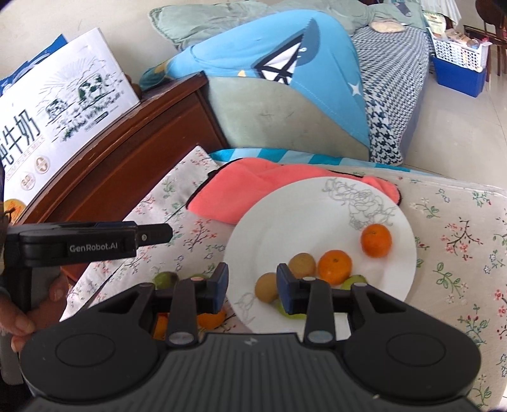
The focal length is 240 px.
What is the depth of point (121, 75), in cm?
35.5
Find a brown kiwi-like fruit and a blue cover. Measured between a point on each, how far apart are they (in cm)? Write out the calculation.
Brown kiwi-like fruit: at (266, 292), depth ≈ 21.1 cm
Blue cover: at (303, 50), depth ≈ 26.2 cm
Gap across the image ≈ 30.2 cm
Depth gap = 26.2 - 21.1 = 5.1 cm
Distance = √(gap across the image² + depth gap²) = √(30.2² + 5.1²) = 30.6 cm
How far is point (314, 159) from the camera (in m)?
0.381
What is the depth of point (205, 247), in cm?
31.7
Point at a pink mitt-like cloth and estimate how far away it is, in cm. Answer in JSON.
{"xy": [233, 188], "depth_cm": 34.0}
